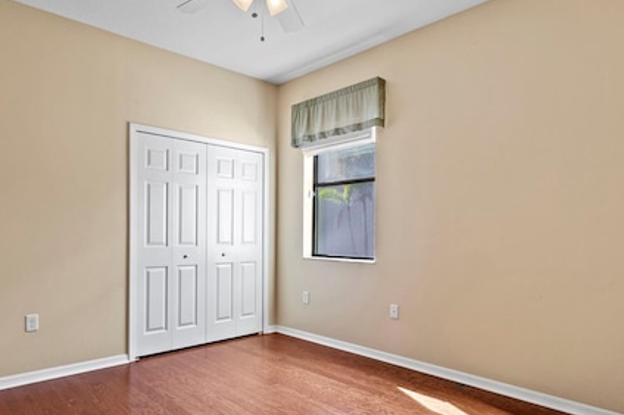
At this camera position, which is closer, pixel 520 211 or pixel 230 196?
pixel 520 211

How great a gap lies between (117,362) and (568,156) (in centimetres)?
363

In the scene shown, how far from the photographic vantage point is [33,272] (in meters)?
2.95

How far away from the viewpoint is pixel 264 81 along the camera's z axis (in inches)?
187

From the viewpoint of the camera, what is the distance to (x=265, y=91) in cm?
476

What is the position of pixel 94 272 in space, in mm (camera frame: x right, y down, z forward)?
(-1766, 533, 3300)

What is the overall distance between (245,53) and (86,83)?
4.65 ft

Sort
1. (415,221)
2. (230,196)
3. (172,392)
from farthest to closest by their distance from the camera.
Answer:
1. (230,196)
2. (415,221)
3. (172,392)

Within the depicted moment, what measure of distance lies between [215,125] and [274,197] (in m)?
1.02

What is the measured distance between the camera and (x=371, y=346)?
3.80m

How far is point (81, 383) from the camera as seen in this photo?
291 cm

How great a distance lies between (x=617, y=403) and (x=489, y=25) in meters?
2.58

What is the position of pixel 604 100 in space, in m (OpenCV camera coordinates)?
(1.71, -0.62, 2.74)

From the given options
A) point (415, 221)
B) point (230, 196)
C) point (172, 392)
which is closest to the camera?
point (172, 392)

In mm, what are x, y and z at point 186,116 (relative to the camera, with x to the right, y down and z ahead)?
(-1199, -845, 4018)

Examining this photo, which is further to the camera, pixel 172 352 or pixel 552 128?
pixel 172 352

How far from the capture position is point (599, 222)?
271cm

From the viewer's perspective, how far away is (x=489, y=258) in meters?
3.16

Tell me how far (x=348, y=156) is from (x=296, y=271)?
1.30 meters

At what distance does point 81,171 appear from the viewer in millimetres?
3276

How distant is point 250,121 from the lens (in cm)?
459

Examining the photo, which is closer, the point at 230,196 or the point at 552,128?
the point at 552,128

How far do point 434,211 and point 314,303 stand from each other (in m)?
1.59
